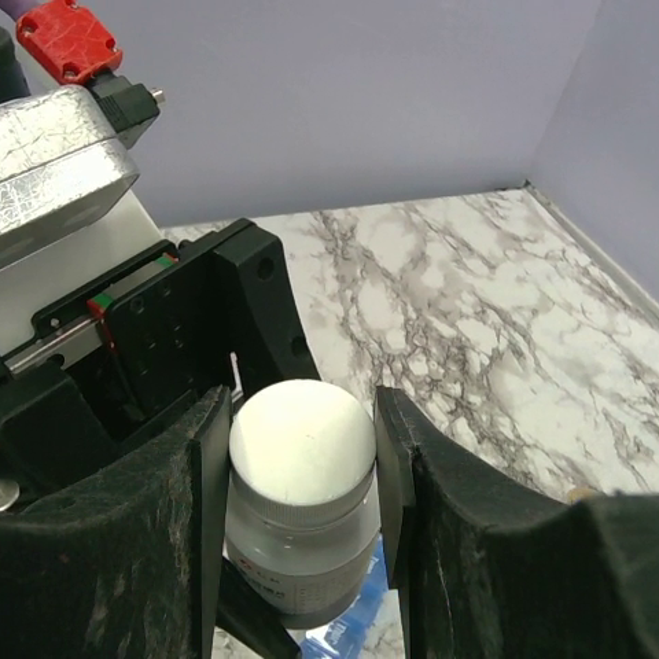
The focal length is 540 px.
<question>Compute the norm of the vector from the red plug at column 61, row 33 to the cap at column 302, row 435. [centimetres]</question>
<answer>Roughly 11.5cm</answer>
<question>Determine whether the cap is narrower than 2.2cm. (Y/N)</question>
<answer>N</answer>
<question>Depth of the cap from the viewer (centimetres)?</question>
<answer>Roughly 13.9cm</answer>
